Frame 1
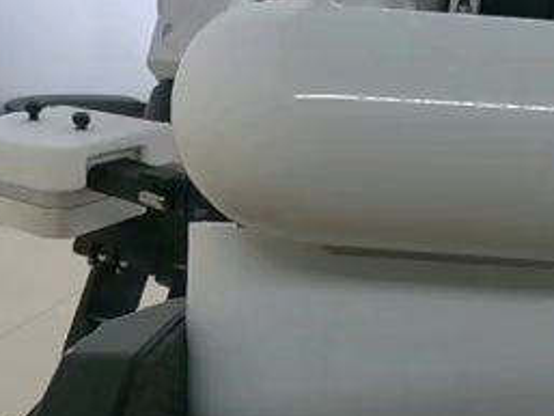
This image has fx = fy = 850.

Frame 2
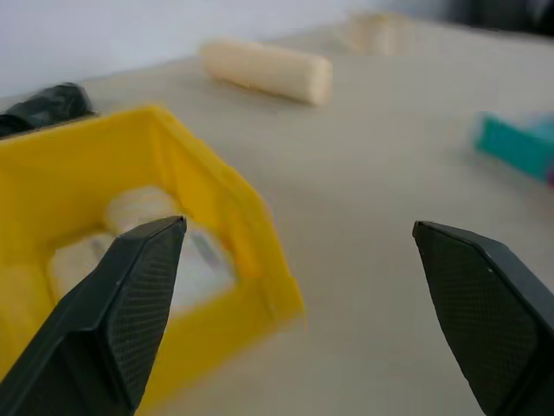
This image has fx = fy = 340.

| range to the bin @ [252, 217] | 175 millimetres |
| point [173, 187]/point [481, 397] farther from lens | Point [173, 187] |
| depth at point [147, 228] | 87 millimetres |
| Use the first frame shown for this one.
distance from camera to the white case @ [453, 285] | 83 millimetres |
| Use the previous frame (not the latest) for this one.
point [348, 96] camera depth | 75 millimetres |
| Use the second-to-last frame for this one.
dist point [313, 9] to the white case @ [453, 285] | 30 millimetres |
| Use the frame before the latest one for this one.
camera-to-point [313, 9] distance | 81 millimetres |
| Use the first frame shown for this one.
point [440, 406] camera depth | 81 millimetres |
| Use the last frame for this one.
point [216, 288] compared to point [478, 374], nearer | Point [478, 374] |
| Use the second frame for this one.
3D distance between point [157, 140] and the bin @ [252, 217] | 132 millimetres |
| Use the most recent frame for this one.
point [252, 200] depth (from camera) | 178 millimetres |
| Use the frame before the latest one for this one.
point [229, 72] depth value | 79 millimetres |
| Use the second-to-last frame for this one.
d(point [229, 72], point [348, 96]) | 11 millimetres |
